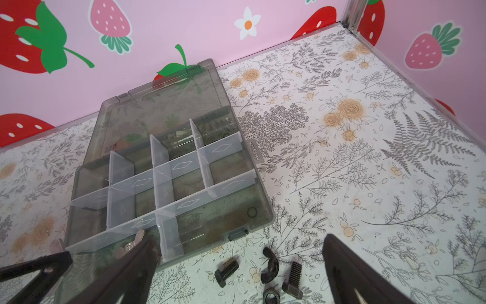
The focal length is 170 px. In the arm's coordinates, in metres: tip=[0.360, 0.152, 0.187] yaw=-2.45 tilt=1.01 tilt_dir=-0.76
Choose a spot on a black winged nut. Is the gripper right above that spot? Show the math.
Black winged nut: pixel (271, 265)
Where the gripper would land: (261, 252)
Error right in the image ≈ 0.013 m
Error up in the image ≈ -0.014 m
Image right, in the arm's axes = (cos(yaw), sin(yaw)) = (cos(-2.45), sin(-2.45)) = (-0.770, -0.638)
Image up, in the arm's axes = (-sin(yaw), cos(yaw)) = (0.638, -0.770)
Move = error right × image right + error up × image up = 0.013 × (-0.770, -0.638) + (-0.014) × (0.638, -0.770) = (-0.019, 0.002) m
Goal = tip + move = (0.360, 0.152) + (-0.019, 0.002) = (0.341, 0.154) m
Distance to move = √((-0.019)² + 0.002²) = 0.019 m
Lined up (within 0.02 m)? 0.019 < 0.02, so yes
